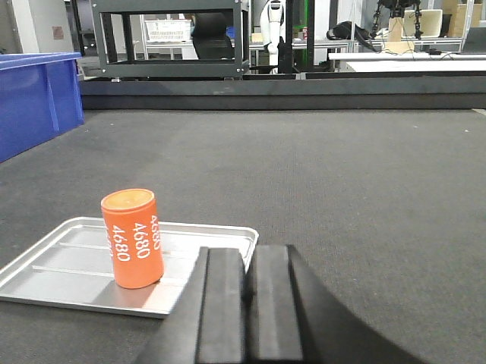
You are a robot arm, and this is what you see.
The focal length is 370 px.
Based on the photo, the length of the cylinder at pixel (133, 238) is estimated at 9.0 cm.
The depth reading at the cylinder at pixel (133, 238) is 32.3 cm.
